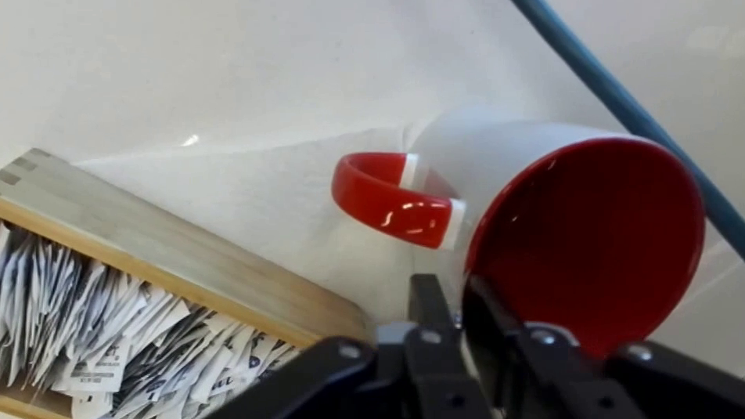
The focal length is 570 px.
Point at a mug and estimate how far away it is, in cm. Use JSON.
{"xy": [551, 207], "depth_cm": 27.1}
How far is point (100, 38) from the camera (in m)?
0.25
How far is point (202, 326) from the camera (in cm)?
25.4
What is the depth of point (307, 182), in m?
0.29
